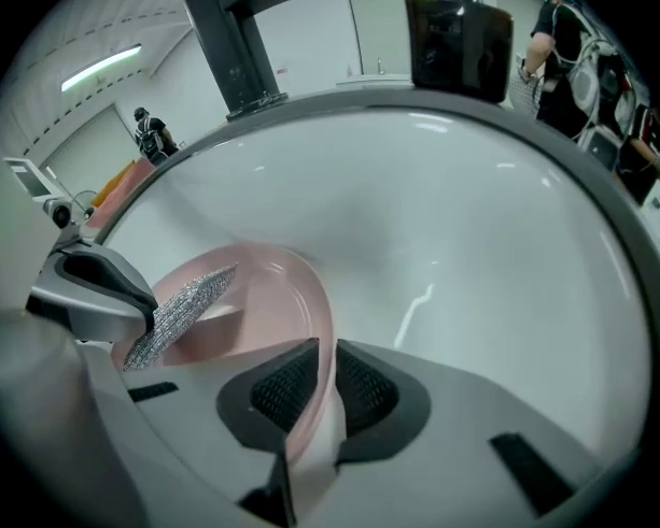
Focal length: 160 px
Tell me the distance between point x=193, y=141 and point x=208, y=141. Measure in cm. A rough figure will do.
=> 4cm
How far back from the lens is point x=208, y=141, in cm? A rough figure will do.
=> 11cm
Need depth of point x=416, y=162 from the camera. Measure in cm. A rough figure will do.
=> 8cm
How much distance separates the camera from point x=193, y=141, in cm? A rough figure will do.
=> 12cm
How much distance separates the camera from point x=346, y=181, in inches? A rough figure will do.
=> 4in
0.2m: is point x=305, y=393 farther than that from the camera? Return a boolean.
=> false
